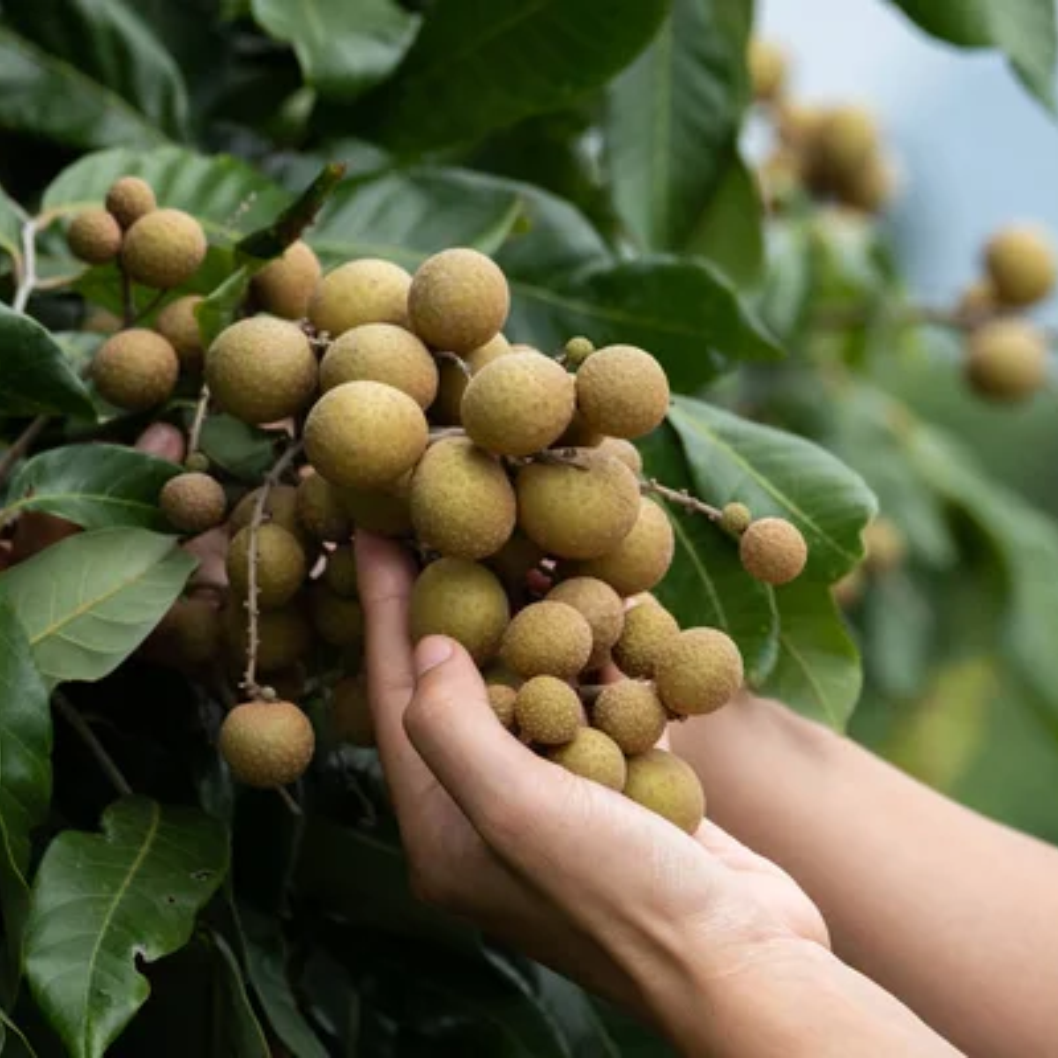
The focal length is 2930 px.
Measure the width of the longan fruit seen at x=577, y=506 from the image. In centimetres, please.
2.7 cm.
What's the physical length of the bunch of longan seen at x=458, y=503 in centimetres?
18.1 cm.
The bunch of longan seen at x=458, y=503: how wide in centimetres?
12.2 cm.
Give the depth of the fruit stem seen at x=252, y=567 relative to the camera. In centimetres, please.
65.7 cm.
